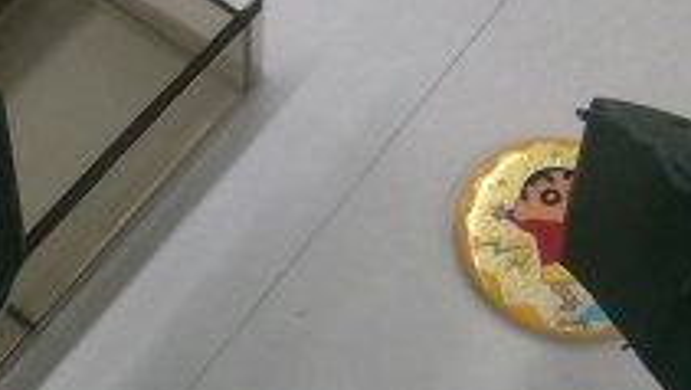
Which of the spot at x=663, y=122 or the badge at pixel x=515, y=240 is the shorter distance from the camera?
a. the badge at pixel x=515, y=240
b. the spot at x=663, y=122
b
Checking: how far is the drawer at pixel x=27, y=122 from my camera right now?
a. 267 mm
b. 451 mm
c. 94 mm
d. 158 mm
d
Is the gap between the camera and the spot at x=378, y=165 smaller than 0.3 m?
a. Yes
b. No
a
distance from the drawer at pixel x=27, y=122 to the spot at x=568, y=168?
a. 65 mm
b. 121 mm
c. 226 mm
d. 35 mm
b
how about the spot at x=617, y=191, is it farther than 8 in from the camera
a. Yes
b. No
b
